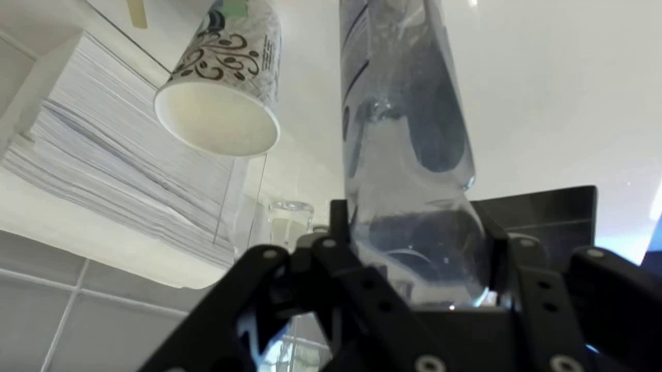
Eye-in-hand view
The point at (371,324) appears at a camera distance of 8 centimetres.
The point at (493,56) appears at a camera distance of 34 centimetres.
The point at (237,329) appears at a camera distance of 9 centimetres.
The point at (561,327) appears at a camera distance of 8 centimetres.
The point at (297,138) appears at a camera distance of 48 centimetres.
